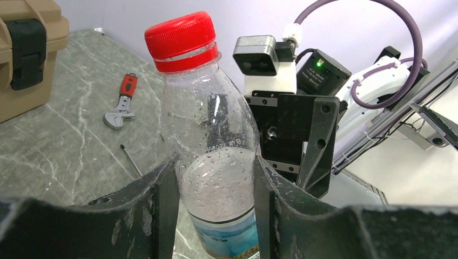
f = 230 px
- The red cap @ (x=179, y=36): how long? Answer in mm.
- 32 millimetres.
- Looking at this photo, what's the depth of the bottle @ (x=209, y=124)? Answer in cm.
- 12.2 centimetres.
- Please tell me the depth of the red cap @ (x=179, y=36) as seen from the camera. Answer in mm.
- 102 millimetres.
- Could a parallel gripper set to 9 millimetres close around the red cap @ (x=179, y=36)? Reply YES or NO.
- NO.
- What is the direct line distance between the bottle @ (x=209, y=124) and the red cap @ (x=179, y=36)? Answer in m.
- 0.045 metres.
